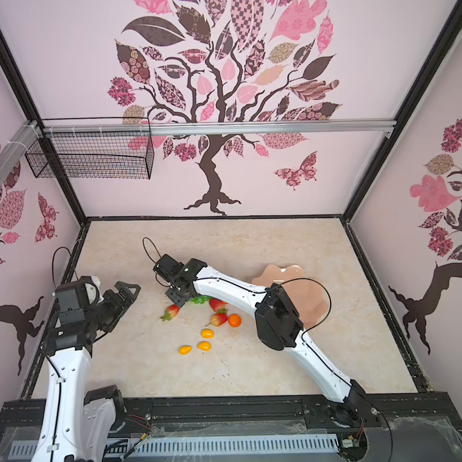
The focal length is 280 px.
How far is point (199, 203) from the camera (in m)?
1.220
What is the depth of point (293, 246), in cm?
114.0
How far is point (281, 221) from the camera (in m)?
1.225
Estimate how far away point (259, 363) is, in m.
0.852
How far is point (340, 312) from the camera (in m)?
0.954
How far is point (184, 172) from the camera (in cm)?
110.2
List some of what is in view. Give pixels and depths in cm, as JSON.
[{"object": "black wire basket", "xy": [77, 143], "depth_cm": 94.3}, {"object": "black base frame rail", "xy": [408, 423], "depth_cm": 74.5}]
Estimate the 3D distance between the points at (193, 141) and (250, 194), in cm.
35.0
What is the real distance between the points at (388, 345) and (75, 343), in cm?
91.6
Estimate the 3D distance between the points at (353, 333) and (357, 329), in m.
0.032
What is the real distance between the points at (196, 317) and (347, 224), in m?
0.820
